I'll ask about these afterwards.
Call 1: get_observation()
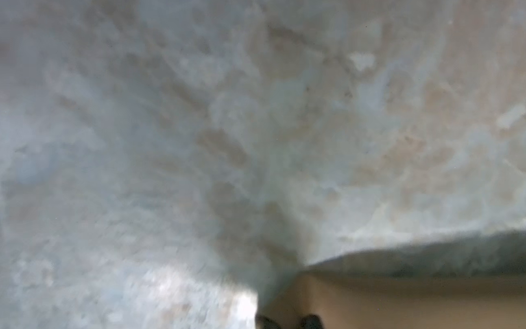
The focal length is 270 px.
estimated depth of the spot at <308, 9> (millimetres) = 80
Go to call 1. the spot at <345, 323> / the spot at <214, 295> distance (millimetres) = 51
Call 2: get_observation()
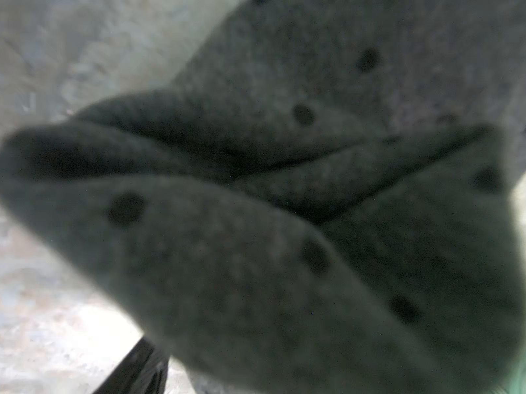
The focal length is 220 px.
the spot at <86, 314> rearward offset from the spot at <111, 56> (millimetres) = 34
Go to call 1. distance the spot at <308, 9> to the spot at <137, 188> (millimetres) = 77
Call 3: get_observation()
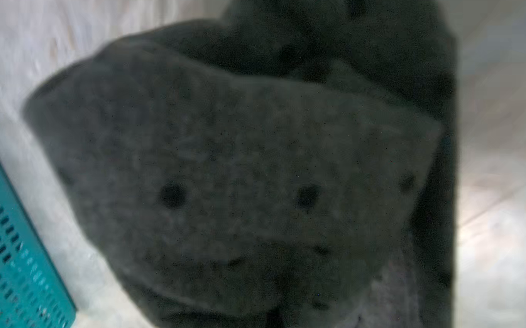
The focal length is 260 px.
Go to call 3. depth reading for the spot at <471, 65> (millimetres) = 70
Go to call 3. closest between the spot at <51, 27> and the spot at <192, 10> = spot at <192, 10>
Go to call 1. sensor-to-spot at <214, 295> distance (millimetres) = 106
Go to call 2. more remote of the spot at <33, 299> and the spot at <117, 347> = spot at <117, 347>
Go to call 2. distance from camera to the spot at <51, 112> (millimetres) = 52
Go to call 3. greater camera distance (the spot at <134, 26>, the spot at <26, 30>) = spot at <26, 30>
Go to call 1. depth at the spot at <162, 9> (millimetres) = 84
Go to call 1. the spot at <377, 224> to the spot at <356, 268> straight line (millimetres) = 18
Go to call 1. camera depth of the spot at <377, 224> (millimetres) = 95
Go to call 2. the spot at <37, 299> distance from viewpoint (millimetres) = 76
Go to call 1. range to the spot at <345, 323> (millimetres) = 100
